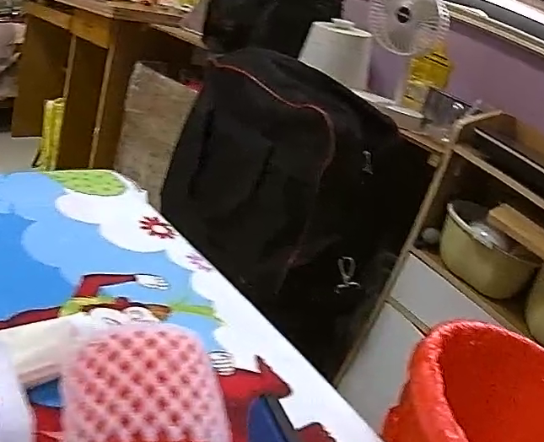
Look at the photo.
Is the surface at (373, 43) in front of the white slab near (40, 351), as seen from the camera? No.
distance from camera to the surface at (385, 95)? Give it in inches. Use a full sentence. Measured from the camera, the surface at (385, 95) is 46.6 inches away.
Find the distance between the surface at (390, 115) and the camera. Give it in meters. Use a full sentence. The surface at (390, 115) sits 0.981 meters from the camera.
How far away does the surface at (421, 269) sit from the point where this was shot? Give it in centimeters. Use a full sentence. In this image, the depth of the surface at (421, 269) is roughly 93.5 centimeters.
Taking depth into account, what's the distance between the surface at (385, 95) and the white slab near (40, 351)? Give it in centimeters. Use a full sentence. From the surface at (385, 95) to the white slab near (40, 351) it is 106.9 centimeters.
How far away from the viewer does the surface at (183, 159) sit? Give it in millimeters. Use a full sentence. The z-distance from the camera to the surface at (183, 159) is 1109 millimeters.
